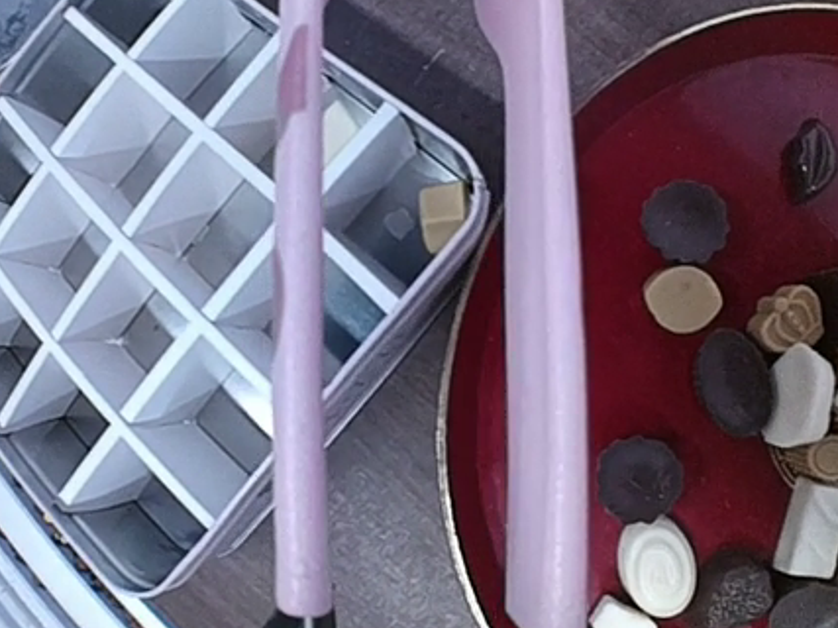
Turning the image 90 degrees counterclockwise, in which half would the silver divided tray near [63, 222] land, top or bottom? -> Bottom.
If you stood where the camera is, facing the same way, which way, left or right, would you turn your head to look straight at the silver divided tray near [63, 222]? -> Left.
